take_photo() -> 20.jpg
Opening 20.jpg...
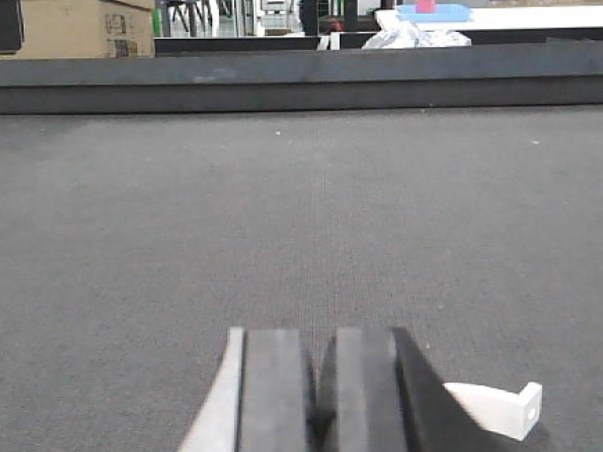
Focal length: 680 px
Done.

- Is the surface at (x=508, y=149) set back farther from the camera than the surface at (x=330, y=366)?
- Yes
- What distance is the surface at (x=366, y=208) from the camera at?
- Roughly 0.636 m
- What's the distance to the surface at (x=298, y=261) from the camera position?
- Roughly 0.543 m
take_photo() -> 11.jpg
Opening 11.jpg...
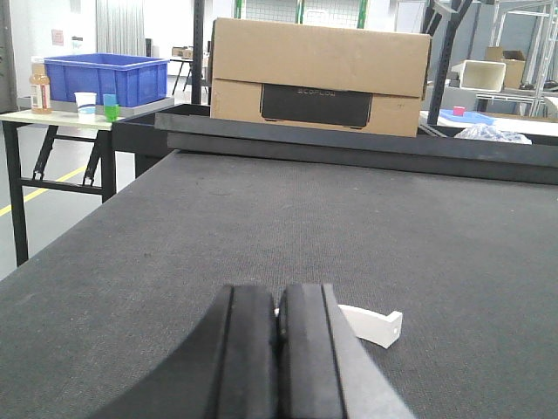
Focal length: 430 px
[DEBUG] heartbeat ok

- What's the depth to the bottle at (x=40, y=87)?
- Roughly 1.398 m
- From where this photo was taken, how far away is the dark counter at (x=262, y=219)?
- Roughly 0.635 m
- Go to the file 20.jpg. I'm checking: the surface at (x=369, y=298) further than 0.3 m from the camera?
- Yes
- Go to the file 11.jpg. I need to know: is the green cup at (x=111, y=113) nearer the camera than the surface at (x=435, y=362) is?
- No
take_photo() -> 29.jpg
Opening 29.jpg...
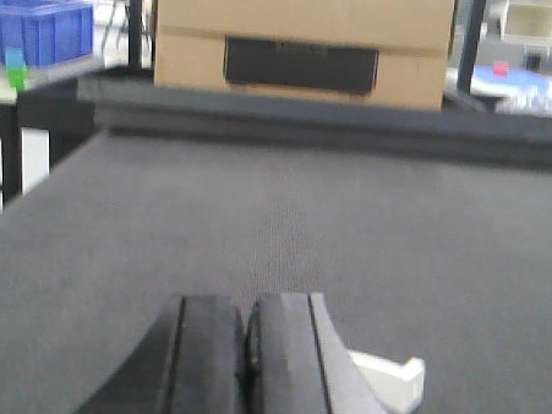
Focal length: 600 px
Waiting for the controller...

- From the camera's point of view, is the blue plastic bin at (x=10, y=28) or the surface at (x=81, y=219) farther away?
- The blue plastic bin at (x=10, y=28)
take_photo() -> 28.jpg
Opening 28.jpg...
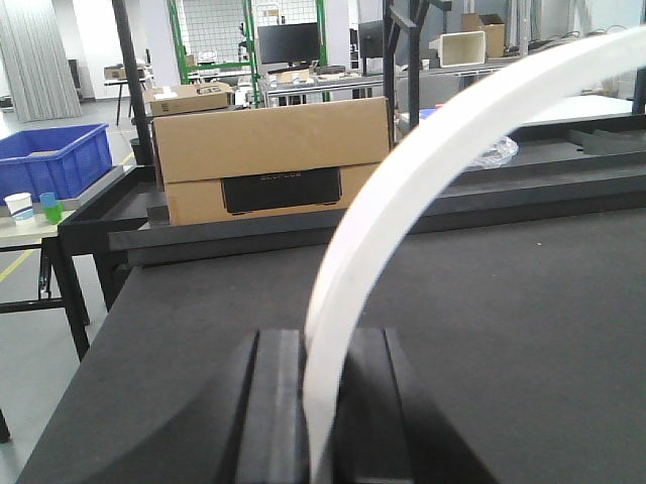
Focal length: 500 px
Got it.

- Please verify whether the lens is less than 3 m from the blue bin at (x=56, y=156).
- Yes
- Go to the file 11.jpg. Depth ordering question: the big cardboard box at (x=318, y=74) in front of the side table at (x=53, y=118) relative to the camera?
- Yes
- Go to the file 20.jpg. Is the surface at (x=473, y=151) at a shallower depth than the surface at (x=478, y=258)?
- No
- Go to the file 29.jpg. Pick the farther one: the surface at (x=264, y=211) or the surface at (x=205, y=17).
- The surface at (x=205, y=17)
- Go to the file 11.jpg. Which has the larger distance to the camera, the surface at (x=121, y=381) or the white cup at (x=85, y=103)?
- The white cup at (x=85, y=103)
